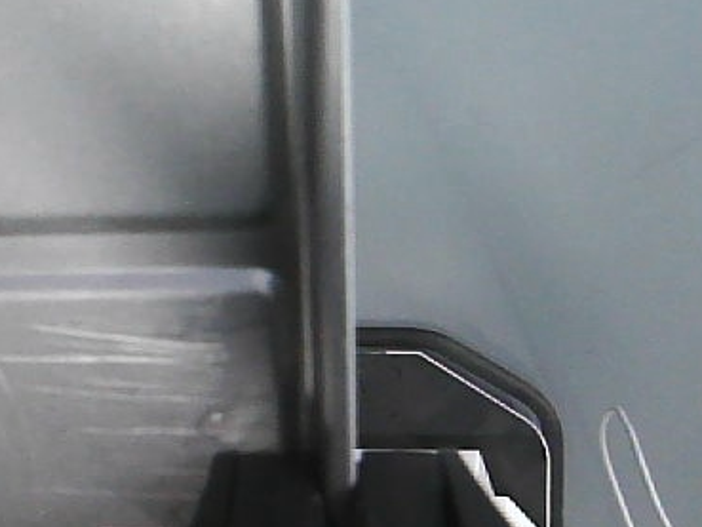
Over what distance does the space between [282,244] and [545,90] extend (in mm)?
798

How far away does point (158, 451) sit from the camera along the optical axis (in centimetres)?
11.3

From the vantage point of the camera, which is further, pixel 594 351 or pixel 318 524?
pixel 594 351

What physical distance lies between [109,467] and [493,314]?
0.810m

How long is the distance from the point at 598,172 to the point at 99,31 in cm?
81.0

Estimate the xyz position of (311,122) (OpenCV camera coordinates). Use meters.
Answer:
(-0.005, -0.017, 0.113)

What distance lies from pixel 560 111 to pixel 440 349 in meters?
0.278

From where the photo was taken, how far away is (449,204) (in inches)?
35.55

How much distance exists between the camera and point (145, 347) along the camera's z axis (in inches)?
4.21

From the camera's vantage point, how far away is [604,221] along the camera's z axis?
0.890 m

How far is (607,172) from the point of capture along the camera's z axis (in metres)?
0.880

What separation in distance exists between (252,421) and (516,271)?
0.797 metres

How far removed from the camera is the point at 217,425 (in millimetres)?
112

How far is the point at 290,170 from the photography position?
0.109 metres

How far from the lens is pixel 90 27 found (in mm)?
113

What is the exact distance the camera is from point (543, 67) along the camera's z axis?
2.923 feet

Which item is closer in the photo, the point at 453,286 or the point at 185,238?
the point at 185,238

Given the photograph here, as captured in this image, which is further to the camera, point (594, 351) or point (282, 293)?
point (594, 351)

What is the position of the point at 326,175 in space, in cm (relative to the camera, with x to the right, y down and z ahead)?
(-0.3, -1.1, 11.4)

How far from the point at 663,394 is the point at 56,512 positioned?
3.051ft

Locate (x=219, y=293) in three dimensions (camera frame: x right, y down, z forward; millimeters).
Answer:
(-15, 3, 105)
